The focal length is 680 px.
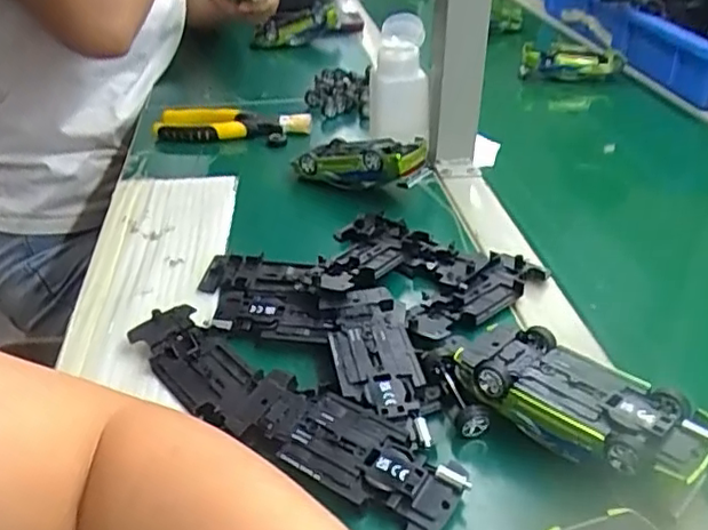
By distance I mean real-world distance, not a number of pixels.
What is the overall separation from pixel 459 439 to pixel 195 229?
0.996 feet

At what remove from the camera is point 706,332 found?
86.3 centimetres

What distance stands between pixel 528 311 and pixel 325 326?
5.90 inches

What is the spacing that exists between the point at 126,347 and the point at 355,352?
14.9 cm

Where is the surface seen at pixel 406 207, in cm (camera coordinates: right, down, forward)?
(4.6, -5.1, 60.0)

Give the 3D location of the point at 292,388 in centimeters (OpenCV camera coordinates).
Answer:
(-3.5, 7.0, 38.5)

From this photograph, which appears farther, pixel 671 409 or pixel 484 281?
pixel 484 281

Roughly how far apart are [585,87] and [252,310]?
0.637 m

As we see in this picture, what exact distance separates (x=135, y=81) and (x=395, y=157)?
46.5cm

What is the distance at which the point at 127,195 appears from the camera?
2.028 feet

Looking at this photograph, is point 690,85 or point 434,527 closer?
point 434,527

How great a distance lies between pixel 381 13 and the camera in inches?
75.13

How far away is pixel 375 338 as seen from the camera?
412 millimetres

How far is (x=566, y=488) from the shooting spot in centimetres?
35.1

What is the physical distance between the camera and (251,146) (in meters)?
0.722

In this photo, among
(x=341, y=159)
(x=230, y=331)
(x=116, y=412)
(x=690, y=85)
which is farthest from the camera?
(x=690, y=85)

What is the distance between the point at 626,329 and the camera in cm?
92.2

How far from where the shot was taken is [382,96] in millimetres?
712

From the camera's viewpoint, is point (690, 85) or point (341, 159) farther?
point (690, 85)

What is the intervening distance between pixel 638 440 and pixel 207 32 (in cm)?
97.1

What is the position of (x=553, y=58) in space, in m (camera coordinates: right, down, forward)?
(0.261, -0.271, 0.898)

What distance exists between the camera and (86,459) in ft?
0.876

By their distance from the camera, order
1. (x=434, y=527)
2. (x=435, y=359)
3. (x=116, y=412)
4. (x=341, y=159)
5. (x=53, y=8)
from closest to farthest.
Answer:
(x=116, y=412), (x=434, y=527), (x=435, y=359), (x=341, y=159), (x=53, y=8)
